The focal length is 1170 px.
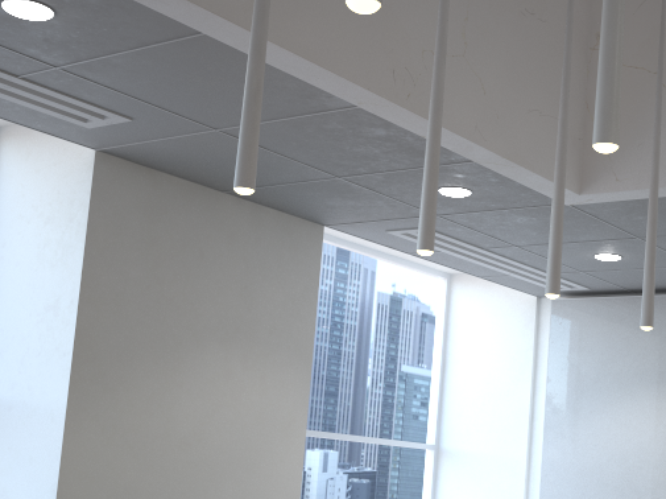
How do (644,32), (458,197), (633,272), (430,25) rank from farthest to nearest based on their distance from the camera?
1. (633,272)
2. (458,197)
3. (644,32)
4. (430,25)

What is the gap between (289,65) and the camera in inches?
206

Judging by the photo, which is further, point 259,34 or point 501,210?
point 501,210

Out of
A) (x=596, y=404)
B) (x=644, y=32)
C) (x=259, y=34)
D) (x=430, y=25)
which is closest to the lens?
(x=259, y=34)

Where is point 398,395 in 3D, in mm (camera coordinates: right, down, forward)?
(604, 1339, 10697)

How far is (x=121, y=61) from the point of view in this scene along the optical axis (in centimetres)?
547

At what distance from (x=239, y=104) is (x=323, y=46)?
0.82 m

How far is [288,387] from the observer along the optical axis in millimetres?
8110

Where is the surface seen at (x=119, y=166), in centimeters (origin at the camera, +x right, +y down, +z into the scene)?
(-125, -48, 716)

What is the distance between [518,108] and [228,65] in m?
1.83

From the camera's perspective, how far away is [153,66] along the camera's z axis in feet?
18.0

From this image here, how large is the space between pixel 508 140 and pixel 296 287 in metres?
2.40

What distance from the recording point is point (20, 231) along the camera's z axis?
7368 mm

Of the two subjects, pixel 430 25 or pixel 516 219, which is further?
pixel 516 219

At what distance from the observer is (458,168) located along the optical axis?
664 cm

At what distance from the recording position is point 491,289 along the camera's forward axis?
1101 cm

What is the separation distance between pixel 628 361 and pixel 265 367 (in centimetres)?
345

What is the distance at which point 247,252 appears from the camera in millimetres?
7898

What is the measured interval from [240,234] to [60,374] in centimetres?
161

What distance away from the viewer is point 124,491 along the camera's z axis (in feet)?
23.0

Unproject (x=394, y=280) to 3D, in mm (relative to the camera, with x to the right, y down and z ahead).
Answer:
(571, 285, 10754)

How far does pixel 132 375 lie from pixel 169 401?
329 mm

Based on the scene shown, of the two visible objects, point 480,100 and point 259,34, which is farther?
point 480,100
